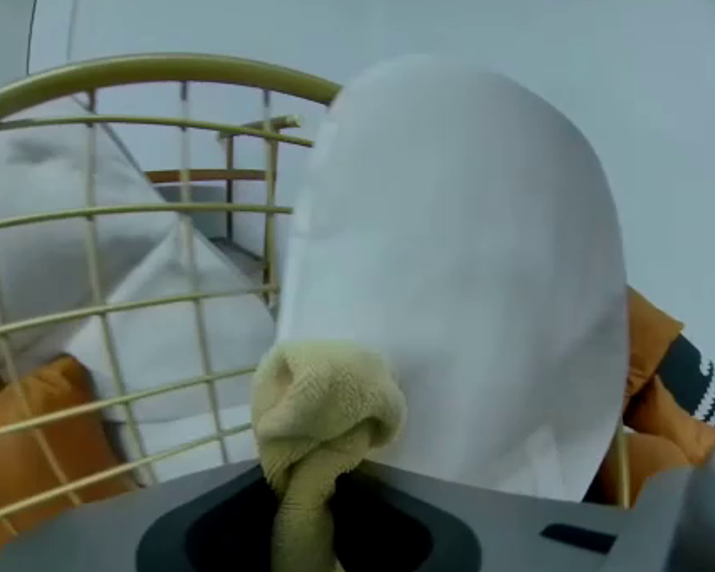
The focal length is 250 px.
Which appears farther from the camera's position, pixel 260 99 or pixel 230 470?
pixel 260 99

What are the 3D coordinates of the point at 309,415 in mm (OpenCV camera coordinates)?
(-14, 42, 74)

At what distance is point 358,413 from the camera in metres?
0.08

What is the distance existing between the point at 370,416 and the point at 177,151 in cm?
88.7

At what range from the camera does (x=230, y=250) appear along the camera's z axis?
0.71 m

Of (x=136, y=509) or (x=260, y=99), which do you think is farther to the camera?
(x=260, y=99)

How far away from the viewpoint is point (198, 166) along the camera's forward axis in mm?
685

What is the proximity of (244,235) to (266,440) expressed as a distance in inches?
38.32

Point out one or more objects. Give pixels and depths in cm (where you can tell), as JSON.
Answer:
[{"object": "white cushion", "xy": [470, 269]}, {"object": "bunched yellowish cloth", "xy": [326, 413], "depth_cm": 7.7}, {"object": "round gold wire basket", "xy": [15, 234]}]

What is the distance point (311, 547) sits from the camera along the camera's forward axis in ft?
0.20

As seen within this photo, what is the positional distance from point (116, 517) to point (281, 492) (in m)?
0.06

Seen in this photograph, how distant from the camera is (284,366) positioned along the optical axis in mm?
83

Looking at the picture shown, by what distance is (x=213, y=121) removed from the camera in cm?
67.1

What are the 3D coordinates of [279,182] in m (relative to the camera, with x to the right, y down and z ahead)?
(-0.291, -0.419, 0.949)

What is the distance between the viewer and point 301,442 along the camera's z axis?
2.88 inches

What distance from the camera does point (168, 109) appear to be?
1.798 ft

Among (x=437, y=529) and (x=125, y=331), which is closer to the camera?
(x=437, y=529)

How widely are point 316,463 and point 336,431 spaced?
14mm
